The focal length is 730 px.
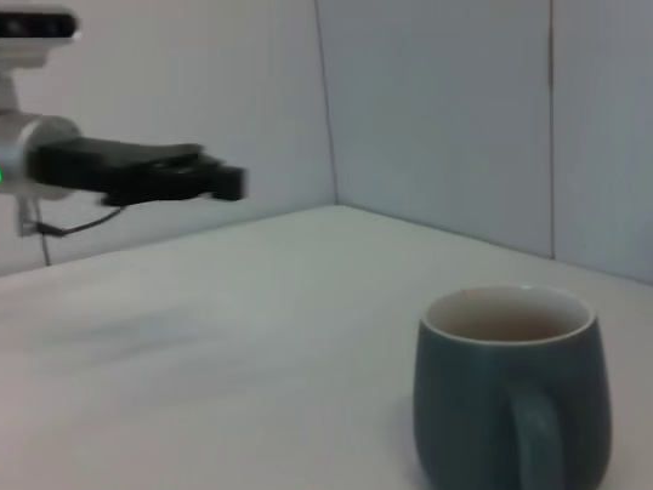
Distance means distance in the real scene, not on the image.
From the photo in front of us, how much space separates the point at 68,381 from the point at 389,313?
0.810 feet

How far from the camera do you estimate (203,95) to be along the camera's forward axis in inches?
35.81

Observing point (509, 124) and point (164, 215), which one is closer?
point (509, 124)

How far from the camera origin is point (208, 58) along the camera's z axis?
903mm

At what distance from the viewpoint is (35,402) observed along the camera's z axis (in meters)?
0.505

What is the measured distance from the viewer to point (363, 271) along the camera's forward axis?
714mm

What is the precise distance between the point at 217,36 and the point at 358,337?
1.641ft

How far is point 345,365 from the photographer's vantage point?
0.512 meters

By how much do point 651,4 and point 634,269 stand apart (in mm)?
212

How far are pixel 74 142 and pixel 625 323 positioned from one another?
0.407 metres

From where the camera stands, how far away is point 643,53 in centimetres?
55.5

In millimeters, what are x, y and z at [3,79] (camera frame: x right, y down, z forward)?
(-222, -114, 514)

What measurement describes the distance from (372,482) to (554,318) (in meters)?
0.123

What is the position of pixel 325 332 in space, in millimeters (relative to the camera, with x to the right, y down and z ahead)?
(0, 69, 572)

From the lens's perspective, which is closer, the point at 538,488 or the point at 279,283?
the point at 538,488

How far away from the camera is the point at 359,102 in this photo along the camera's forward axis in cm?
91.8

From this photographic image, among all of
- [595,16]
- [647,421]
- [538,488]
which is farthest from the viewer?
[595,16]

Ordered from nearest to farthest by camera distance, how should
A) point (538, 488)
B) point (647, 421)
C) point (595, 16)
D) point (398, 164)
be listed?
1. point (538, 488)
2. point (647, 421)
3. point (595, 16)
4. point (398, 164)

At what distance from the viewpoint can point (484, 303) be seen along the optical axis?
37.8 centimetres

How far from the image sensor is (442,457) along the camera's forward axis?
33.5 cm

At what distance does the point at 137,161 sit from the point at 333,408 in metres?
0.194

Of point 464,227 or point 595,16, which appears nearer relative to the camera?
point 595,16

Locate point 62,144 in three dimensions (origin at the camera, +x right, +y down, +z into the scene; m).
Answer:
(-0.170, -0.065, 0.480)
